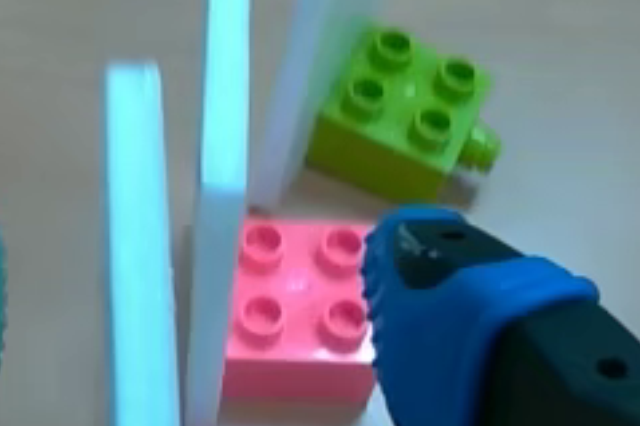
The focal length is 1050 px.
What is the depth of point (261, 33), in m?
0.275
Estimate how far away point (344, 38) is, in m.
0.220
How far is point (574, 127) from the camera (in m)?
0.270
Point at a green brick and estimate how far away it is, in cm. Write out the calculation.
Location: (400, 124)
Edges: (382, 194), (443, 54)
Apparent span = √((443 − 382)² + (194 − 54)²) = 153 px
Real span ≈ 3.6 cm
Distance = focal length × real span ÷ apparent span = 1050 × 3.6 ÷ 153 = 24.7 cm
